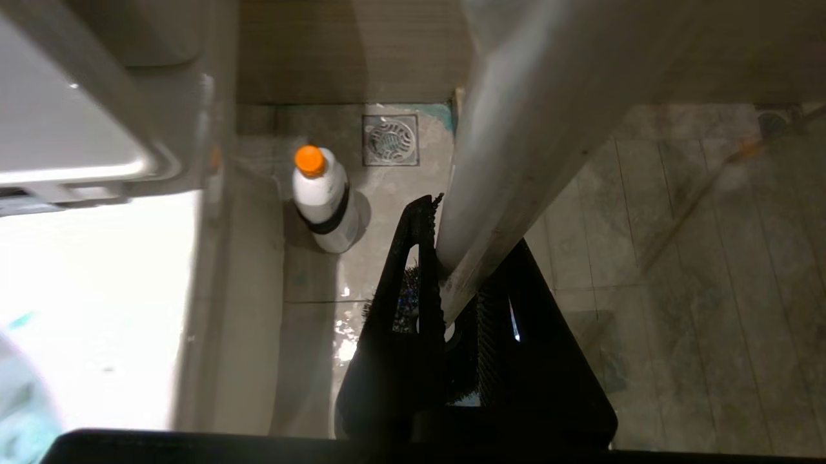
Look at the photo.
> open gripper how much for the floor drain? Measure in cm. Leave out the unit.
10.1
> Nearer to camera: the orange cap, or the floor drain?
orange cap
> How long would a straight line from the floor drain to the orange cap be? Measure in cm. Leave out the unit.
33.5
